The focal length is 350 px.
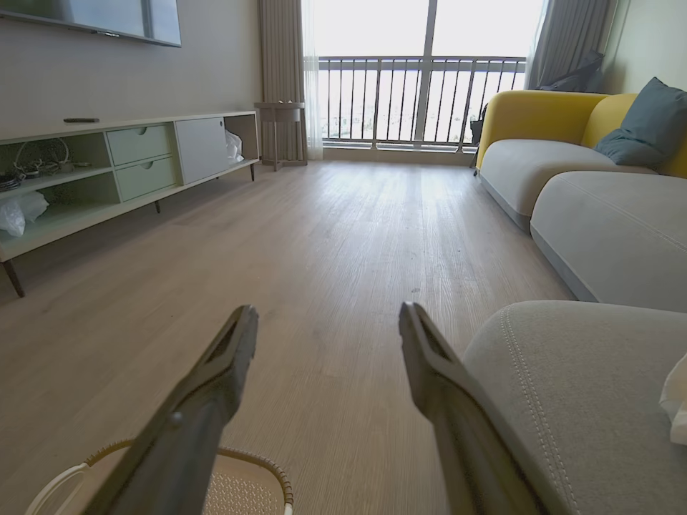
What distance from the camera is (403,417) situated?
29.02 inches

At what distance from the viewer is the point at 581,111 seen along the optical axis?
2.231 m

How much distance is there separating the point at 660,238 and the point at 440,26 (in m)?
3.068

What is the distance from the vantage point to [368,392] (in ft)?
2.593

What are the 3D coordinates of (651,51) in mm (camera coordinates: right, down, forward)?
(1852, -1239, 2156)

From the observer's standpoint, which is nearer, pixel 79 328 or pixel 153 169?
pixel 79 328

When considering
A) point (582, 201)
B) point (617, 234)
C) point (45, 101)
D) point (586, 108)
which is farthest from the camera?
point (586, 108)

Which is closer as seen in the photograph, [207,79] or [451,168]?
[207,79]

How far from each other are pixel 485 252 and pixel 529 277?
224mm

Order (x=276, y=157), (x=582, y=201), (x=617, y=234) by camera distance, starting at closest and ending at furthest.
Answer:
1. (x=617, y=234)
2. (x=582, y=201)
3. (x=276, y=157)

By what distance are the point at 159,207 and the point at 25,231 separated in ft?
2.697

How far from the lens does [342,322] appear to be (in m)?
1.029

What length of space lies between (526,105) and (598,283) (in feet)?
5.966

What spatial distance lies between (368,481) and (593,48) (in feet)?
11.384

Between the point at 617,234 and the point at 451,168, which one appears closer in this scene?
the point at 617,234

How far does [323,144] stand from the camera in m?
3.645

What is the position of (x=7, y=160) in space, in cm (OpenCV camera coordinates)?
(-116.6, -33.8, 114.5)

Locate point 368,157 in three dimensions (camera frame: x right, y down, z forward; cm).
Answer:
(24.9, -98.6, 350.8)

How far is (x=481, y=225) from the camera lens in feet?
5.920

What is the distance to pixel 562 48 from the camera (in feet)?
9.287

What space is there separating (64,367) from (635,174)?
188.0cm

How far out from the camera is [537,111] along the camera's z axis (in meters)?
2.345

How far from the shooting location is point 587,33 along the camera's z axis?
274.2 centimetres
